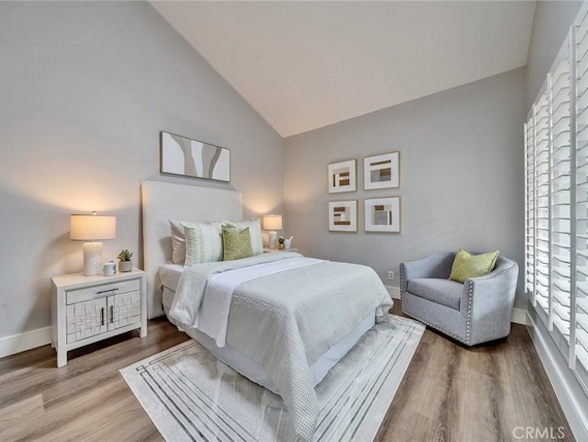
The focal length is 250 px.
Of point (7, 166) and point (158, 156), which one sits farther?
point (158, 156)

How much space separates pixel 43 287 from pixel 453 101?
473 centimetres

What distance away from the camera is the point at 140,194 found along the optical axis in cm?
279

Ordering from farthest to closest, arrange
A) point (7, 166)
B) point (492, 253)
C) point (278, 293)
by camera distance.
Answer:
point (492, 253)
point (7, 166)
point (278, 293)

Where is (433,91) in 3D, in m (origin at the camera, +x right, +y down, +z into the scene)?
(1.73, -1.61, 3.14)

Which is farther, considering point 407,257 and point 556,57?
point 407,257

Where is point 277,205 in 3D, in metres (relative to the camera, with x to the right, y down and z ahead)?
(-0.31, -0.28, 4.53)

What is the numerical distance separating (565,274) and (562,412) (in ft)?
2.52

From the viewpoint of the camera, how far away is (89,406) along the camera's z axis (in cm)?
144

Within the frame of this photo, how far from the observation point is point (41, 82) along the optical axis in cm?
215

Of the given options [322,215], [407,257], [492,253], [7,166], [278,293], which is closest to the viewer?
[278,293]

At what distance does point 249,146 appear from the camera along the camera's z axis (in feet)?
13.3

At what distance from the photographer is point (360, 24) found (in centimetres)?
261

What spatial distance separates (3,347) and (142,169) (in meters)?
1.95

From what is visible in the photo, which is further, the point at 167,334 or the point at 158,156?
the point at 158,156

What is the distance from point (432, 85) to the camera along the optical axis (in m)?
3.07

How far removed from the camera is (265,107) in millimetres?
4045

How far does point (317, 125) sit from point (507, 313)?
3.39 metres

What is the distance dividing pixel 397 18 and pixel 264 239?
3331mm

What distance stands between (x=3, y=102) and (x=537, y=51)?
452cm

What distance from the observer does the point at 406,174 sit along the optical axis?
3.35 metres

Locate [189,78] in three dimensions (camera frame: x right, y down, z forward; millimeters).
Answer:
(-1396, -1897, 3246)

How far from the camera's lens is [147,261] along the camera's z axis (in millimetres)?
2710
